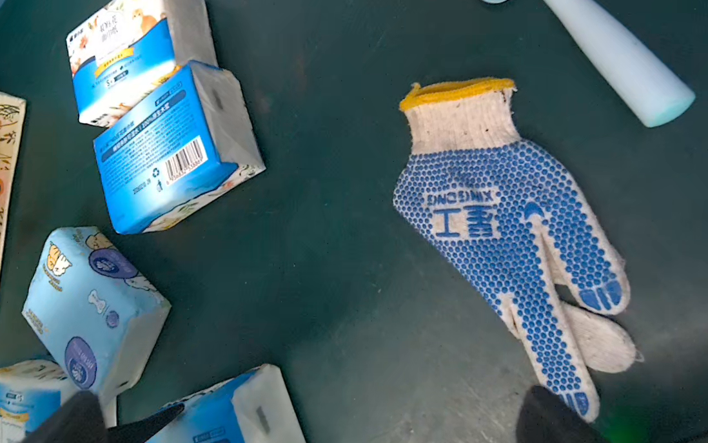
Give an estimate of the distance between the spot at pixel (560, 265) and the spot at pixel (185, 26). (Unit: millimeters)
340 mm.
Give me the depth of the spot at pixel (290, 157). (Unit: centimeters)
36.8 cm.
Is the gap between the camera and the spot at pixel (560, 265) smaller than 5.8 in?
No.
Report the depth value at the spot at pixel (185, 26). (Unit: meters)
0.359 m.
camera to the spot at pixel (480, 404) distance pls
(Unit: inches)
12.8 in.
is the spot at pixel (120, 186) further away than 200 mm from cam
Yes.
